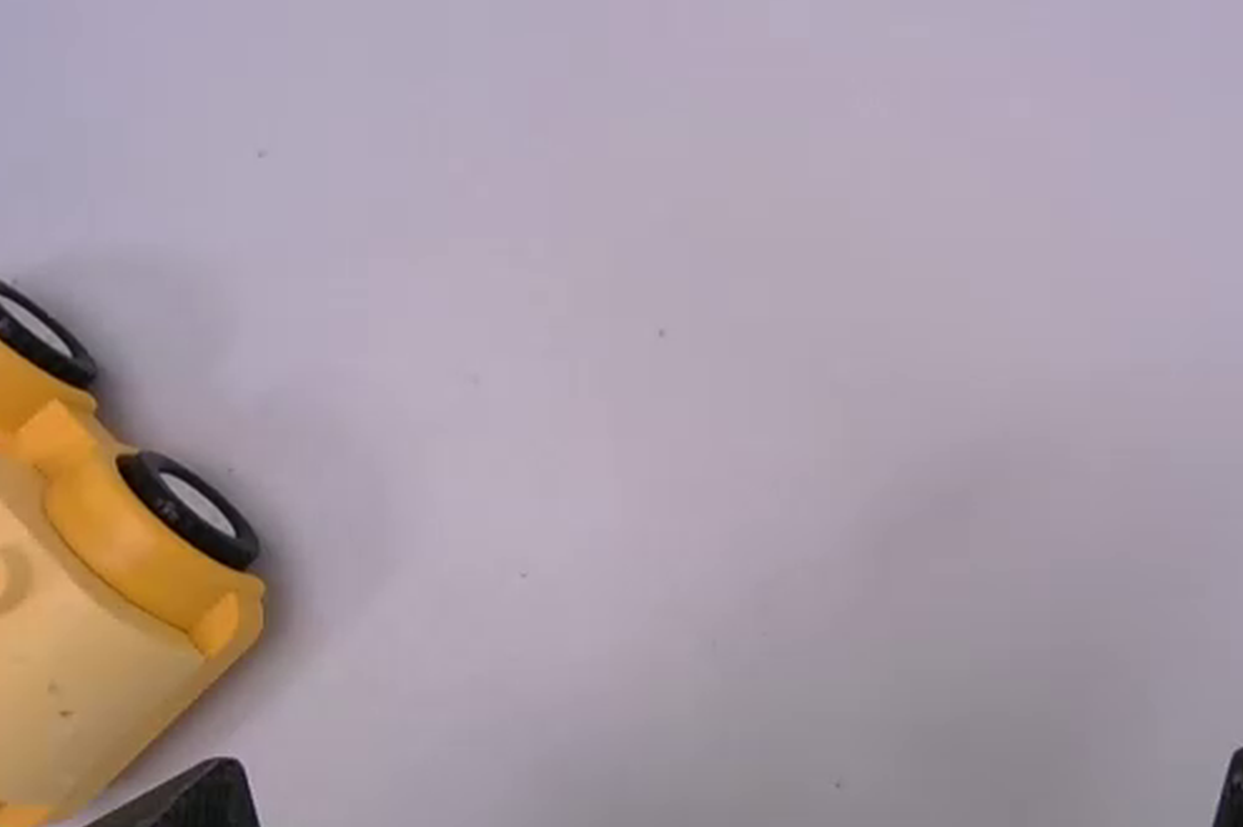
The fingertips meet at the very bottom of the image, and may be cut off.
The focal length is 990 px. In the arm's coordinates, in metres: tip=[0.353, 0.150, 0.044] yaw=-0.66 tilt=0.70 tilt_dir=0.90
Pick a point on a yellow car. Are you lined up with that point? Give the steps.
Yellow car: pixel (53, 650)
Going straight down, the gripper lands at: (740, 757)
Error right in the image ≈ -0.099 m
Error up in the image ≈ 0.018 m
Image right, in the arm's axes = (cos(yaw), sin(yaw)) = (cos(-0.66), sin(-0.66)) = (0.790, -0.613)
Image up, in the arm's axes = (-sin(yaw), cos(yaw)) = (0.613, 0.790)
Move = error right × image right + error up × image up = -0.099 × (0.790, -0.613) + 0.018 × (0.613, 0.790) = (-0.067, 0.075) m
Goal = tip + move = (0.353, 0.150) + (-0.067, 0.075) = (0.286, 0.225) m
Distance to move = √((-0.067)² + 0.075²) = 0.101 m
Lined up (within 0.02 m)? 0.101 ≥ 0.02, so no
